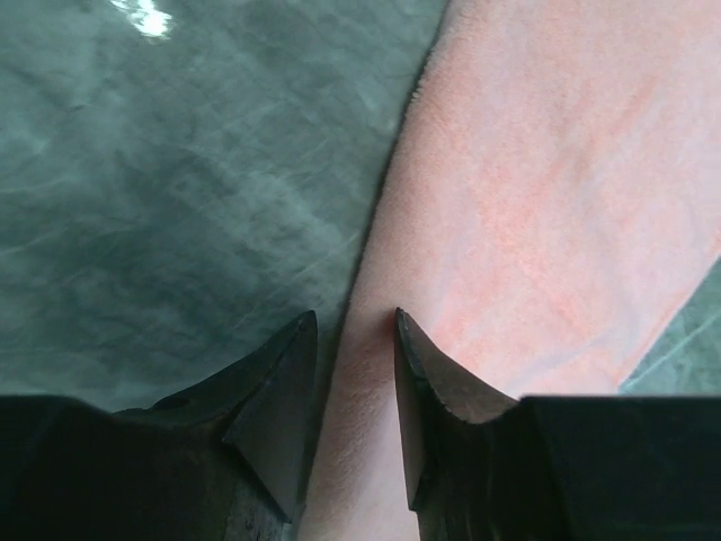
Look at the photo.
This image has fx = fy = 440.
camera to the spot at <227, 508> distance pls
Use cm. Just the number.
6.7
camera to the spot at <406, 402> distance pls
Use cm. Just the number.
10.4
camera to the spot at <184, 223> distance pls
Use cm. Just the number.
12.2
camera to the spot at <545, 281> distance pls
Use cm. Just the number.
20.3
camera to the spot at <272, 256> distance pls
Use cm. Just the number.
13.8
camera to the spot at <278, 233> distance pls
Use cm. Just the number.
13.7
